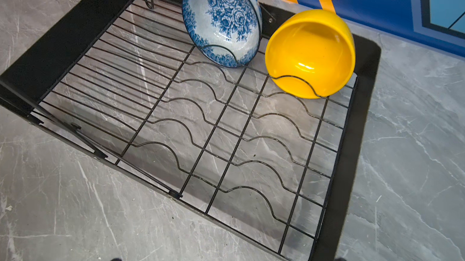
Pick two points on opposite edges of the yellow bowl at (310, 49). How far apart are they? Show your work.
Physical size ≈ 10.6 cm
Edge pixels: (302, 12), (317, 97)
Size in the image = √((317 − 302)² + (97 − 12)²) = 86 px
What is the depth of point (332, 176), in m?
0.247
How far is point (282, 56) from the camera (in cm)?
28.9
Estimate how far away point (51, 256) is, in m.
0.236
